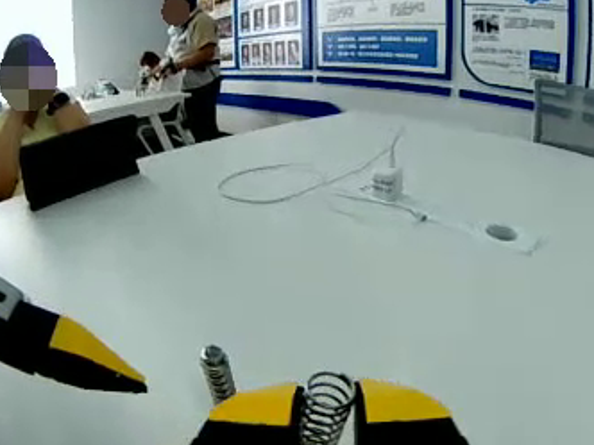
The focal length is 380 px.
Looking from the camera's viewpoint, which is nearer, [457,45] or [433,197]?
[433,197]

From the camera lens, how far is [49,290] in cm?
33.0

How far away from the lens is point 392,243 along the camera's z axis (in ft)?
1.31

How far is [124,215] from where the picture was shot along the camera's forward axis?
499 mm

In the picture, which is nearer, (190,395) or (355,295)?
(190,395)

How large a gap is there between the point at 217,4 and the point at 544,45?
3401 millimetres

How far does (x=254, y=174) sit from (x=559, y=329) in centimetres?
51.3

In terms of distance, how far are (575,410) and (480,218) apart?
302 mm

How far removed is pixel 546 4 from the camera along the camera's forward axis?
1.41m

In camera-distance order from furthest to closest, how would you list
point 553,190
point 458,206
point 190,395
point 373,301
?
point 553,190 > point 458,206 > point 373,301 > point 190,395

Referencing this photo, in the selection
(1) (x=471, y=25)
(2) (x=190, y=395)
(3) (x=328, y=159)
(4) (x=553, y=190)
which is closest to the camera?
(2) (x=190, y=395)

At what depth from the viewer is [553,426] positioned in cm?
16.8

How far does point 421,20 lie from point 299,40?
1.19 m

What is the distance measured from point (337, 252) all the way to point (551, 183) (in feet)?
1.48

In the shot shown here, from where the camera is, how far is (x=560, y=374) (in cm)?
20.4

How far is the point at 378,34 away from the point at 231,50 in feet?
6.42

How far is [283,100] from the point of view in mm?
3360

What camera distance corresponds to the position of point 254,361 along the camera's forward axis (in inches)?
9.94

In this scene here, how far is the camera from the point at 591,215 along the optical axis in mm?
426

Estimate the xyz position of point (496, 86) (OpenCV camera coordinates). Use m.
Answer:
(1.138, -0.781, 1.844)

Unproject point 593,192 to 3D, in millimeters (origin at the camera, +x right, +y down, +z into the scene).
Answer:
(516, -48, 509)

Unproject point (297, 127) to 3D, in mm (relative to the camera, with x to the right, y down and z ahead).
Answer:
(0, -248, 964)

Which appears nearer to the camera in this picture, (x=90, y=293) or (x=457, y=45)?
(x=90, y=293)
